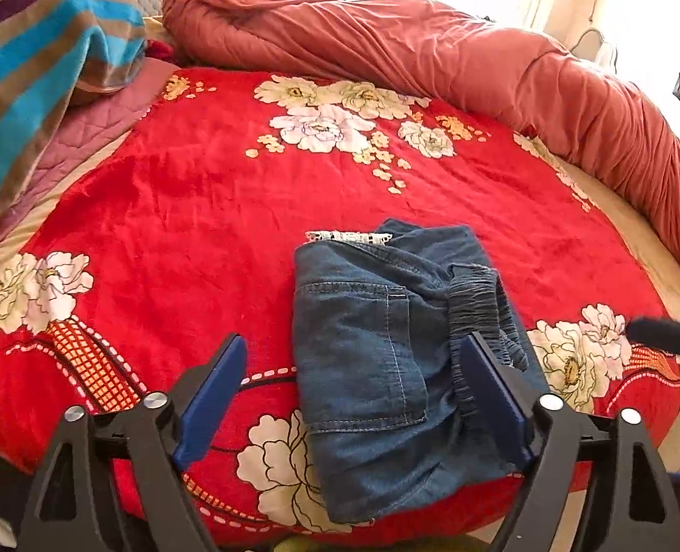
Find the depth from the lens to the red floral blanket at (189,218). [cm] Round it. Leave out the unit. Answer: 28
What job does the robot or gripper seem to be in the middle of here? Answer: Folding clothing
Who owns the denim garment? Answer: Can't tell from the photo
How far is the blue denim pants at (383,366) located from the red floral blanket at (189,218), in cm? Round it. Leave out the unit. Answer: 23
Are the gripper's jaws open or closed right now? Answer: Open
